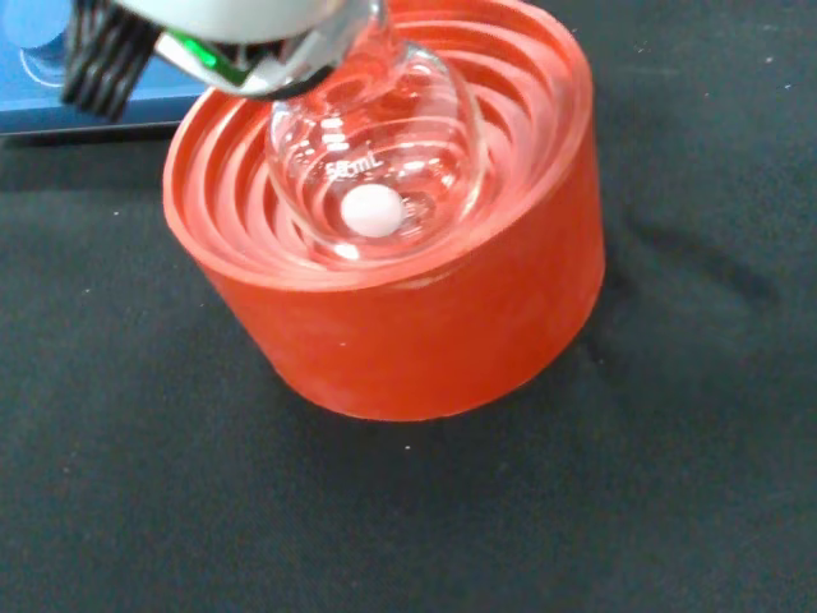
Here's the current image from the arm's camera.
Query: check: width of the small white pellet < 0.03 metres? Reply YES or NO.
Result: YES
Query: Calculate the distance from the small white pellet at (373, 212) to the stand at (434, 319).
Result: approx. 0.028 metres
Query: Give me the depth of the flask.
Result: approx. 0.160 metres
